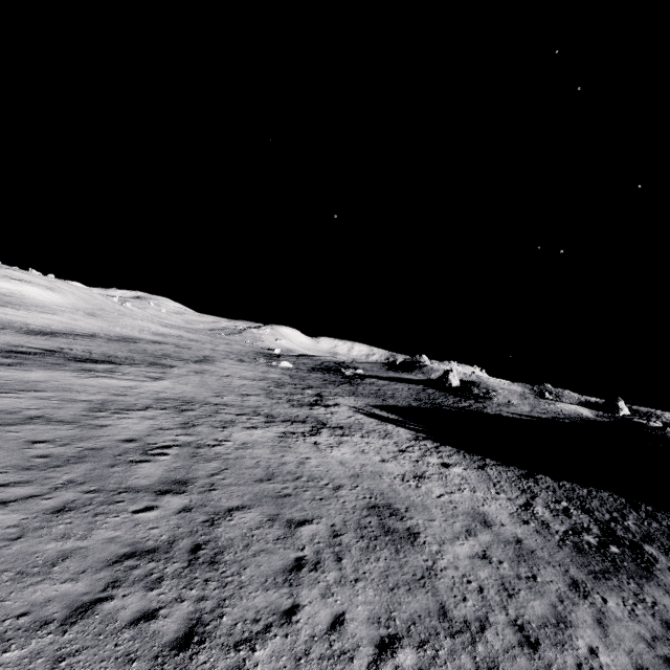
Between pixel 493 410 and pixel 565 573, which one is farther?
pixel 493 410

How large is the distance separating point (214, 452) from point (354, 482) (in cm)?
699

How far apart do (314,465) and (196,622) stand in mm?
10895

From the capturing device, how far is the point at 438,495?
17281 mm

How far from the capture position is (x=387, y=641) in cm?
753

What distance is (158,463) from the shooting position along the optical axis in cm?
1371

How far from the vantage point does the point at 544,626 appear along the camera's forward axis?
9203 millimetres

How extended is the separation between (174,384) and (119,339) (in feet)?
108

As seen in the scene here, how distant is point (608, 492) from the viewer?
2178cm

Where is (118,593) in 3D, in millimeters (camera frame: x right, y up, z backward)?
(-4631, -5528, -7176)

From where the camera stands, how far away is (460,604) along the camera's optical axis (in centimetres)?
931

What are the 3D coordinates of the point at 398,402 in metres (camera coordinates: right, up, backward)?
(8.80, -9.38, -46.53)

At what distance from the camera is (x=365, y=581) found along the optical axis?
9375mm

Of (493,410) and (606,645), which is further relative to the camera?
(493,410)

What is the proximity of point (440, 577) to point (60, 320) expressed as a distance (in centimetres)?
6942

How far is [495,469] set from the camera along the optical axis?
78.8 feet

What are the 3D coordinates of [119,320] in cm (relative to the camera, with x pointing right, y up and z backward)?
(-5105, 335, -7950)

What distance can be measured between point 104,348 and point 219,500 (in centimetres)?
3910

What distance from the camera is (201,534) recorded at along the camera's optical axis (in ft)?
32.1

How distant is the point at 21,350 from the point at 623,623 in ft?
137

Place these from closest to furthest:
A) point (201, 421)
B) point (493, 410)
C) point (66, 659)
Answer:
point (66, 659) → point (201, 421) → point (493, 410)

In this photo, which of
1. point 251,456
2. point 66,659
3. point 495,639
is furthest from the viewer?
point 251,456

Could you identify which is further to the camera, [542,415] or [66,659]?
[542,415]
